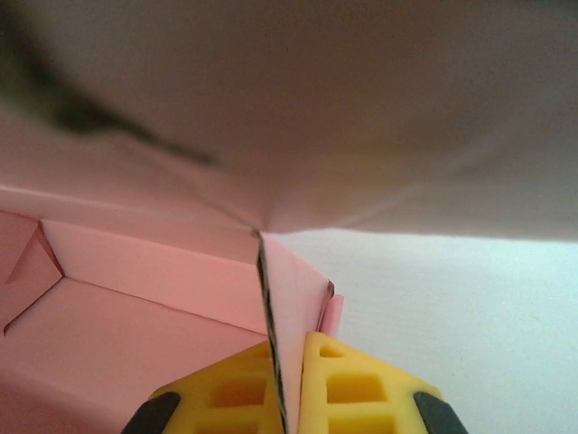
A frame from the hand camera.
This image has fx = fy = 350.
<question>what depth is point [516, 223] at
Answer in a sentence.</question>
<answer>Its depth is about 17.4 centimetres.</answer>
<question>From where this photo was taken, how far away is point [72, 284]? Tell me briefly.</question>
<answer>Roughly 20.1 centimetres from the viewpoint.</answer>
<question>Between point [352, 249] and point [491, 374], which is further from where the shot was taken? Answer in a sentence.</question>
<answer>Point [352, 249] is the farther one.</answer>
<question>nearer the camera? point [464, 404] or point [323, 382]
Answer in a sentence.</question>
<answer>Point [323, 382] is nearer.</answer>
<question>3 centimetres: is point [225, 391] farther than that from the camera?</question>
<answer>Yep.</answer>
<question>how far point [72, 284] from point [491, 374]
Answer in a sentence.</question>
<answer>My estimate is 21.6 centimetres.</answer>
